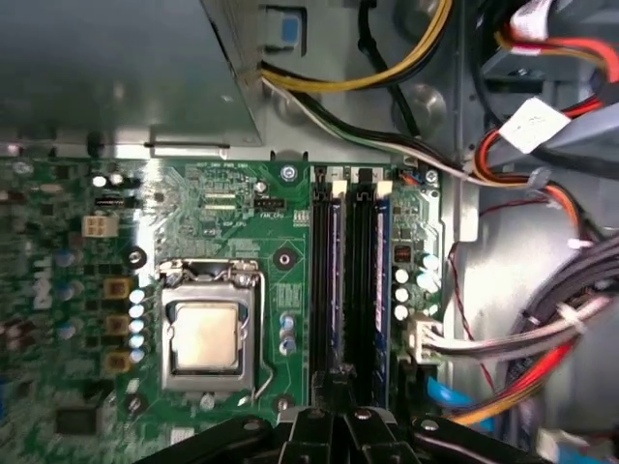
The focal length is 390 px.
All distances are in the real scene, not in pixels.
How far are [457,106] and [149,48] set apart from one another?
6.53 inches

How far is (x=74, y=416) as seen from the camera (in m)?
0.192

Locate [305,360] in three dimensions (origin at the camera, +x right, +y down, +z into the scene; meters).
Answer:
(-0.002, 0.062, 0.195)

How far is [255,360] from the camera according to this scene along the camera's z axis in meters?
0.193

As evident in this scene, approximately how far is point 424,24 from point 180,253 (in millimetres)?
177

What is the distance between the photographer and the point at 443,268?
0.204 m

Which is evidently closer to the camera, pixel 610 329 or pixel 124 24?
pixel 124 24

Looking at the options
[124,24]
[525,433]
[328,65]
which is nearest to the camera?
[124,24]

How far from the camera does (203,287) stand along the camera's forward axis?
0.188 m

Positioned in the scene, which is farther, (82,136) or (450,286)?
(450,286)

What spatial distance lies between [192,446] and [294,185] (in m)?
0.131

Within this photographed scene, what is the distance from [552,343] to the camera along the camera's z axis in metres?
0.144

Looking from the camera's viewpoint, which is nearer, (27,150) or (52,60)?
(52,60)

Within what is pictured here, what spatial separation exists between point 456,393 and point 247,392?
100 millimetres

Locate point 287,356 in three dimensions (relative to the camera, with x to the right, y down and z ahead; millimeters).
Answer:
(-10, 61, 195)

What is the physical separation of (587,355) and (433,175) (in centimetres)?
14.3

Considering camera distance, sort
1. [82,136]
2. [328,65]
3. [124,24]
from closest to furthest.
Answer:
1. [124,24]
2. [82,136]
3. [328,65]

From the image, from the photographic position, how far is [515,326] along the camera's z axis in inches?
6.27

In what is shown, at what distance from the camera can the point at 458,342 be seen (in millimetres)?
162

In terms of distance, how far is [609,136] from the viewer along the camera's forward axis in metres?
0.111

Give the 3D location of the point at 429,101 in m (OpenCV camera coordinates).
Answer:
(0.066, -0.073, 0.206)

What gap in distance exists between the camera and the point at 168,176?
7.56 inches

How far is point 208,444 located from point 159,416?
12.4 cm
